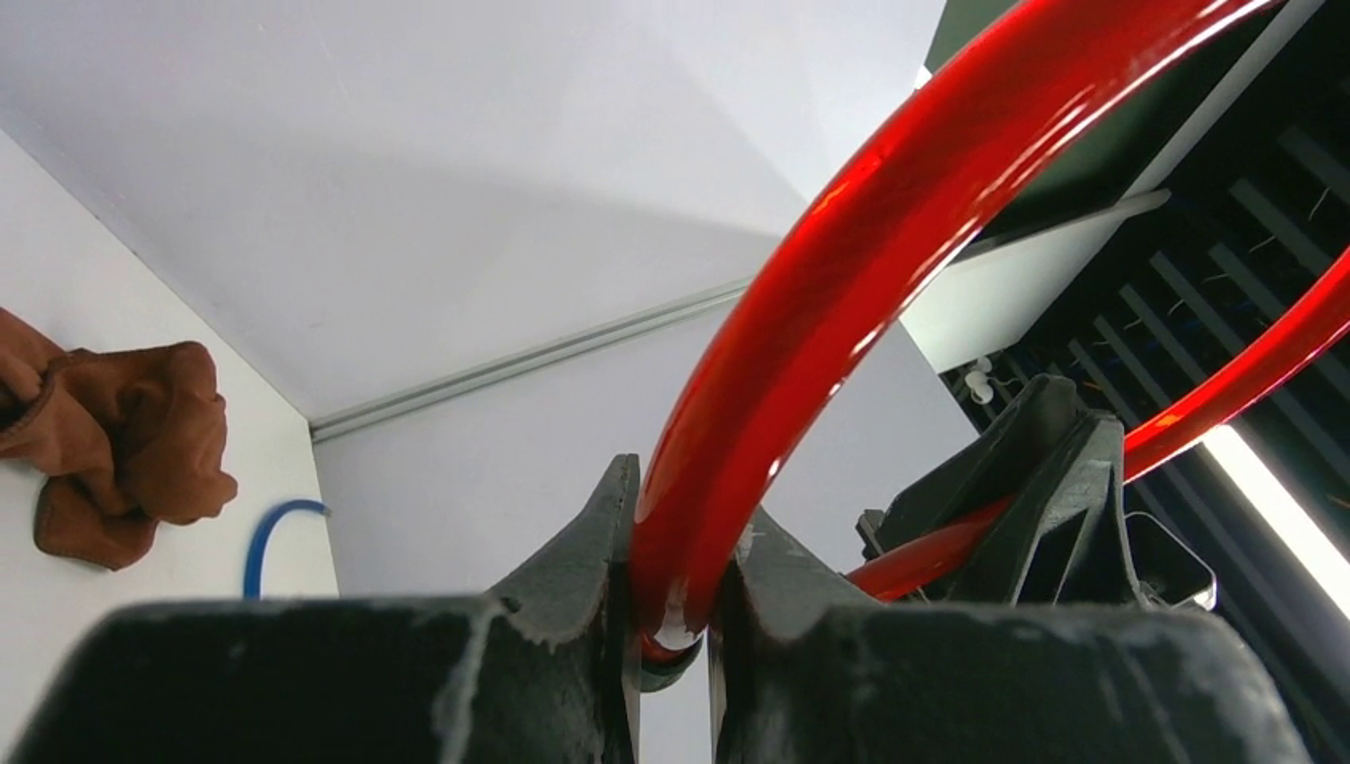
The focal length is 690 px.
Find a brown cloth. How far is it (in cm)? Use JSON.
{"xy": [110, 414], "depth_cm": 46.6}
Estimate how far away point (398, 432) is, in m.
1.036
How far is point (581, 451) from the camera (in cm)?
103.2
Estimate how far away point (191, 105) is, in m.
0.585
